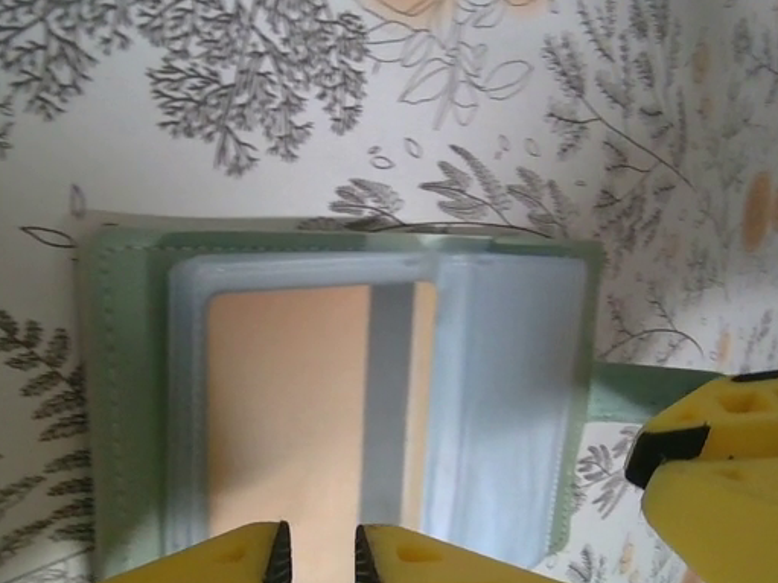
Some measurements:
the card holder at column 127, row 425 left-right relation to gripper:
left
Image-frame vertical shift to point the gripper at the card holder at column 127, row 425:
up
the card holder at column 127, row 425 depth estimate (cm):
10
